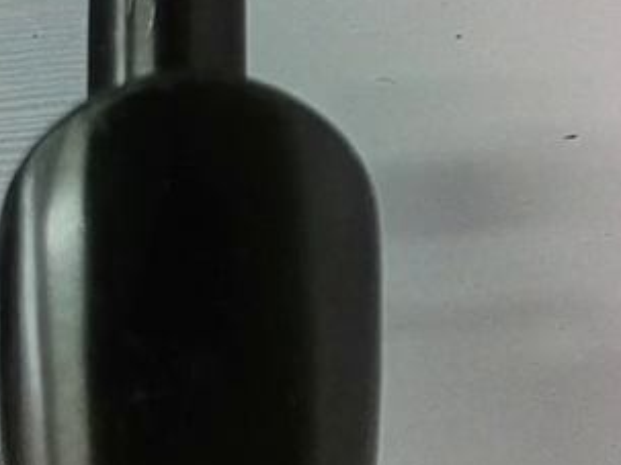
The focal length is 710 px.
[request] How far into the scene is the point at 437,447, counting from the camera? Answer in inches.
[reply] The camera is 12 inches from the point at 437,447.
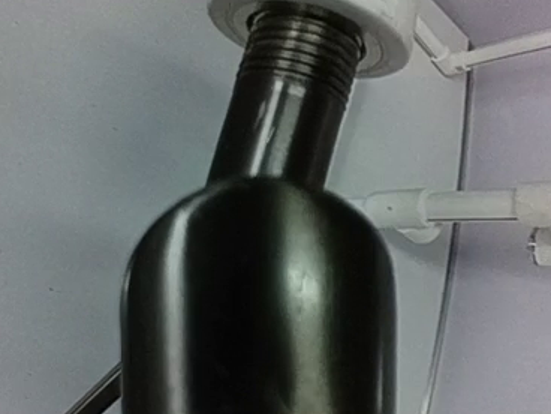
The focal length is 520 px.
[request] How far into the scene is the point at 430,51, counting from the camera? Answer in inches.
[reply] The camera is 30 inches from the point at 430,51.
